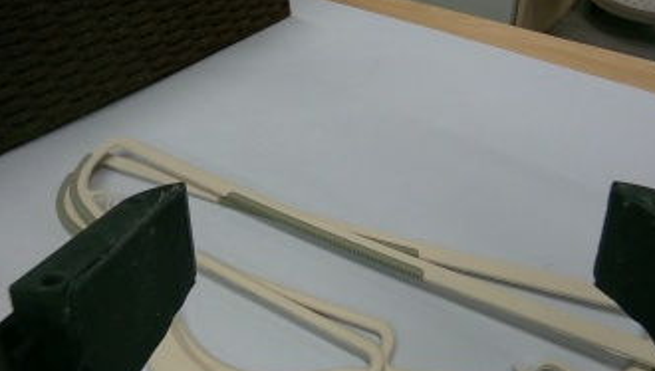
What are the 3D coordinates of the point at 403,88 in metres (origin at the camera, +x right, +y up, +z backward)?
(0.072, 0.092, -0.400)

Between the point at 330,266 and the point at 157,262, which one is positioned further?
the point at 330,266

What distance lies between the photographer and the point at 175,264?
0.284 feet

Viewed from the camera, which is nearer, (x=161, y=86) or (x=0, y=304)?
(x=0, y=304)

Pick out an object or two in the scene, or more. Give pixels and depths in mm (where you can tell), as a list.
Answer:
- hangers (332, 231)
- basket (84, 22): 383 mm

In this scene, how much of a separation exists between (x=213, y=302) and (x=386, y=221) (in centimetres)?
11.9

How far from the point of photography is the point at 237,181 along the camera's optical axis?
33.6cm

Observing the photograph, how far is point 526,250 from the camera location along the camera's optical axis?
25.9 cm

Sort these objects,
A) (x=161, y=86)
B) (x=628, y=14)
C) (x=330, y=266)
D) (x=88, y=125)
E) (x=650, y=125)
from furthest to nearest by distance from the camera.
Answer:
1. (x=628, y=14)
2. (x=161, y=86)
3. (x=88, y=125)
4. (x=650, y=125)
5. (x=330, y=266)

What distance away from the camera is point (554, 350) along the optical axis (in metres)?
0.21

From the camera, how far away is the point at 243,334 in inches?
9.65

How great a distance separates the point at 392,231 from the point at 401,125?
113 millimetres

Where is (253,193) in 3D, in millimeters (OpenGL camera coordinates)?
(-54, -6, -320)

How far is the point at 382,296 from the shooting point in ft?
0.82

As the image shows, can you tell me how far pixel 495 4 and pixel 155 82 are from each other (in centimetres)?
135.5

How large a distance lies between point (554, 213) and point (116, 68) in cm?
39.8

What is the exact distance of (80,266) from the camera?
0.06m

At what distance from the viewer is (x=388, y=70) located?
0.43 metres
